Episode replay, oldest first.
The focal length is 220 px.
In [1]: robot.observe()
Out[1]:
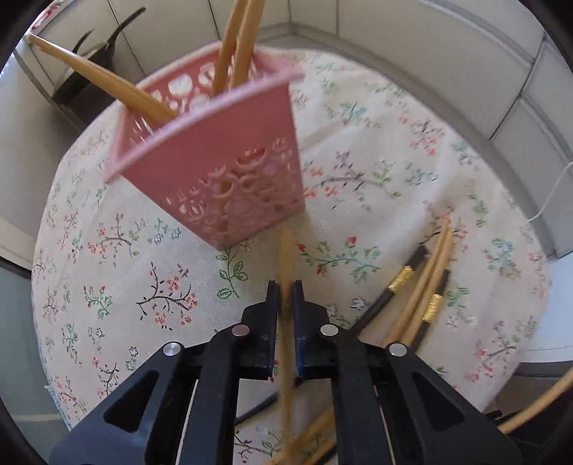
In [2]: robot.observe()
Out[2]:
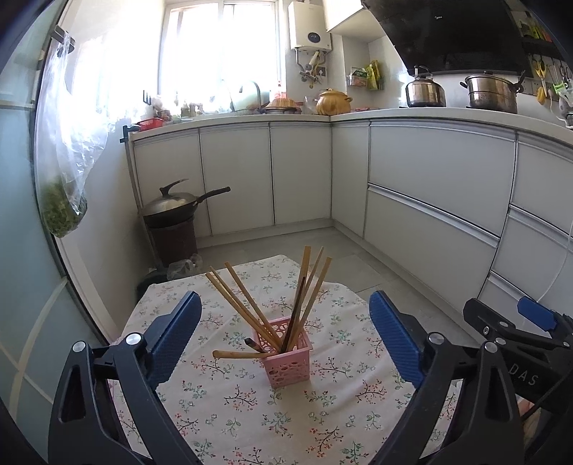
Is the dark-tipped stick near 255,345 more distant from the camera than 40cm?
No
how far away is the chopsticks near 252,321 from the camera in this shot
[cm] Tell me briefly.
About 31.8cm.
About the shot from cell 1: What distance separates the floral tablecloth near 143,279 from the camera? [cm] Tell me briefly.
Roughly 14.5cm from the viewpoint.
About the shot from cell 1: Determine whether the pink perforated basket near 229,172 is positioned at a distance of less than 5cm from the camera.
No
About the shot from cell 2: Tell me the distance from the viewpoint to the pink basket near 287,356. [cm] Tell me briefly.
Estimated at 27.4cm.
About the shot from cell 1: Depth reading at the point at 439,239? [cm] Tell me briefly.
Approximately 13.6cm.
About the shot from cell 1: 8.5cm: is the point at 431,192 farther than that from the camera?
Yes
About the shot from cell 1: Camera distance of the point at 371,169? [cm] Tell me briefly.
16.2cm or so.
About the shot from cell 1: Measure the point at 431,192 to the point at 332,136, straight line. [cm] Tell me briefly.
Around 9.7cm, point to point.
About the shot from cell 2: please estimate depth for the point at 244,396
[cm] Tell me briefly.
Its depth is about 29.1cm.
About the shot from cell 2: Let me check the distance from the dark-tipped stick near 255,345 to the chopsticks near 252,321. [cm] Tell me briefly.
Approximately 8.8cm.
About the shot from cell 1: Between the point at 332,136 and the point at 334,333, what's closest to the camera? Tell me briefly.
Looks like the point at 334,333.
